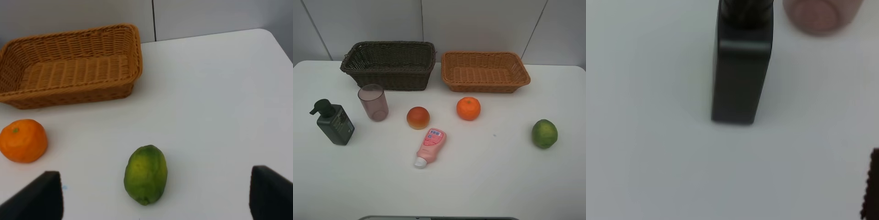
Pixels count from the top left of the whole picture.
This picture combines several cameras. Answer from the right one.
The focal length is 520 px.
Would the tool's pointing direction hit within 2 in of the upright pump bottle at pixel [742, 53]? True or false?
false
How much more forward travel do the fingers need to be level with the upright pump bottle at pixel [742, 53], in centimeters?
18 cm
